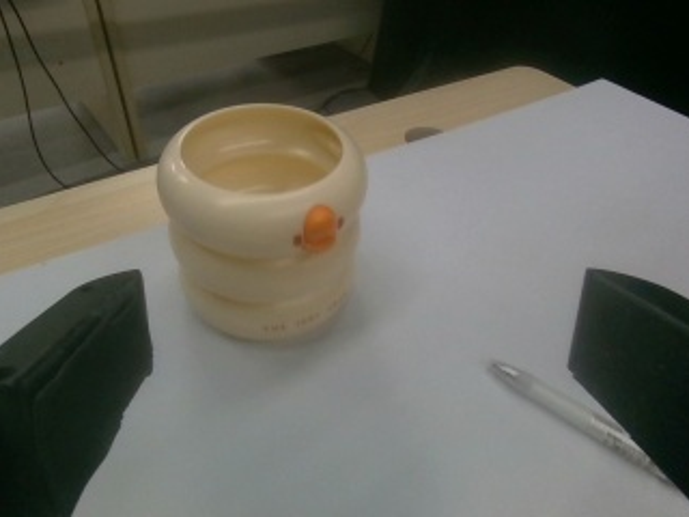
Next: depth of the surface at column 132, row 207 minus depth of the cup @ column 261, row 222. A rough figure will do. 0.16m
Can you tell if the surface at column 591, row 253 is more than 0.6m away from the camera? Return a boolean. false
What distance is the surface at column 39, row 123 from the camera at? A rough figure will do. 1.53m
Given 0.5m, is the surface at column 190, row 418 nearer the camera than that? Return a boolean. true
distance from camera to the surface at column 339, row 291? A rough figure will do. 0.26m
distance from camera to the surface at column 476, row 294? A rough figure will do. 0.31m
